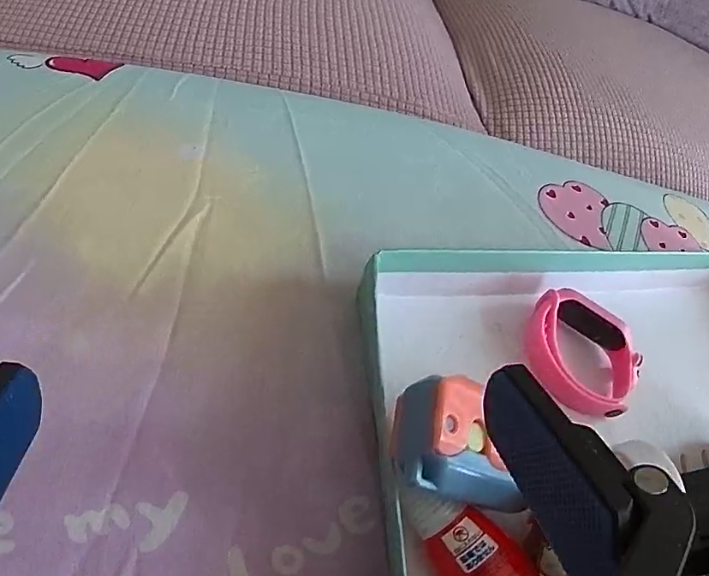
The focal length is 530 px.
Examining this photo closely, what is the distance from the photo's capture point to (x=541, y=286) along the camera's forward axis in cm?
25.2

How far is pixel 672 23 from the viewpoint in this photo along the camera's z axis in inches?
25.64

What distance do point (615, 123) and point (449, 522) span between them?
1.310 ft

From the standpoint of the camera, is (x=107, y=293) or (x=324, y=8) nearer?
(x=107, y=293)

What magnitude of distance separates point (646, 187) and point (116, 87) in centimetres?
38.5

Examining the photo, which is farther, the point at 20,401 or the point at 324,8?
the point at 324,8

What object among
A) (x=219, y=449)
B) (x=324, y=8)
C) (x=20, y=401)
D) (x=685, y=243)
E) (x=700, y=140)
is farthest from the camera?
(x=700, y=140)

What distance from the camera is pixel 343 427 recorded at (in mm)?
199

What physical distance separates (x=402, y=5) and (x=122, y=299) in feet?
1.36

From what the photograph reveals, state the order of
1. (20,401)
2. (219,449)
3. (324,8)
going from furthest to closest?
(324,8), (219,449), (20,401)

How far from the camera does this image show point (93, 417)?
0.17 metres

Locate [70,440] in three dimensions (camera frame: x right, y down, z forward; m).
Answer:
(-0.099, 0.058, 0.165)

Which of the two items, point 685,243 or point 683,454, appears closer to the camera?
point 683,454

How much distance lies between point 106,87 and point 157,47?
0.08 m

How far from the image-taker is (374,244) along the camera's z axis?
253mm

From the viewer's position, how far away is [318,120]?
0.30 meters

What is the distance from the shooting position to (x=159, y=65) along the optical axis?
1.071 feet

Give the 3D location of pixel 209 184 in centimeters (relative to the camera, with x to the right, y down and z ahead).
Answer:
(-7.1, -5.1, 24.8)

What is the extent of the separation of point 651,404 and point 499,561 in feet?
0.43

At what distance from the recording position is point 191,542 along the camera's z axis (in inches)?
6.29

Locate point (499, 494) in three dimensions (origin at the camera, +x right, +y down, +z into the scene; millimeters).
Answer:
(51, 71, 167)

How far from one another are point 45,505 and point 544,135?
1.400ft

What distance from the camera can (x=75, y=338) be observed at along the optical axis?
186 millimetres
